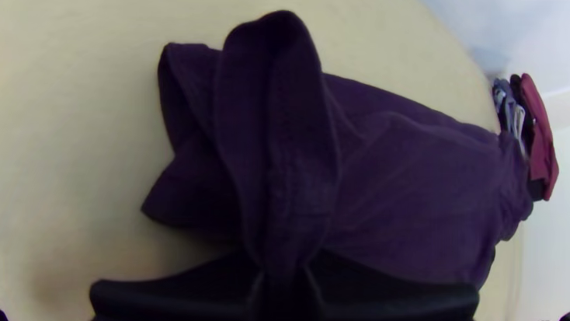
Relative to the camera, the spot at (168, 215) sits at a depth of 8.8 centimeters.
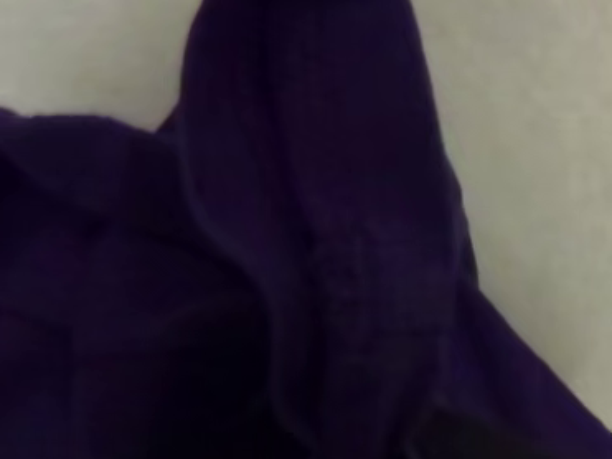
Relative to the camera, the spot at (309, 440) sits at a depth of 7.6 centimeters.
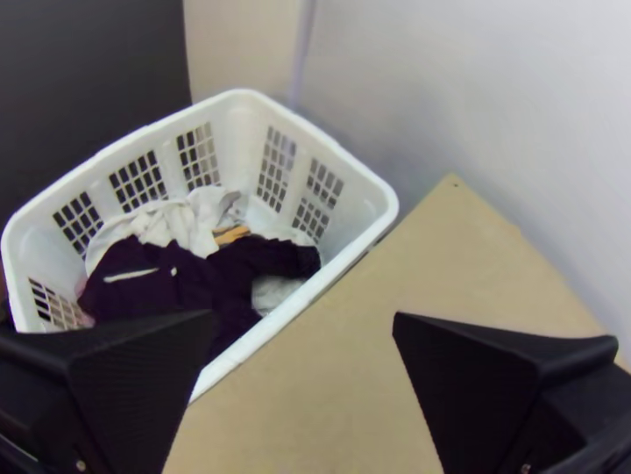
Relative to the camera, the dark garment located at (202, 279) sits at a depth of 48.3 centimeters.
